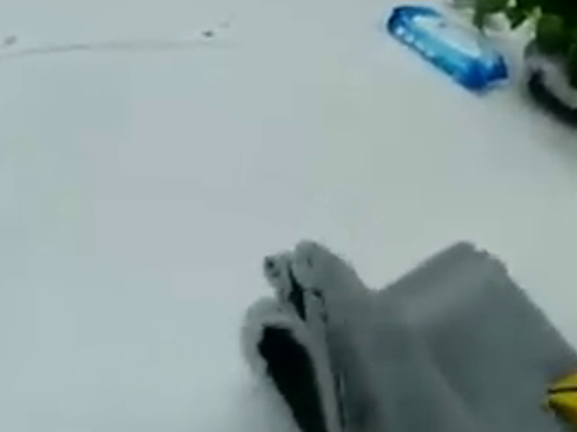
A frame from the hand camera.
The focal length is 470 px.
Say the depth of the gray towel at <444, 358>. (in metres) Tell me briefly.
Answer:
0.263 m from the camera.
The point at <527, 371> closer than the point at <472, 220>? Reply YES or NO.
Answer:
YES
camera to the point at <464, 290> distance pls
(in metres) Answer in a sentence.
Answer:
The point at <464, 290> sits about 0.304 m away.
For this image, determine the depth of the point at <25, 117>. (in metres) Answer in a sentence.
Answer:
It's roughly 0.311 m from the lens.
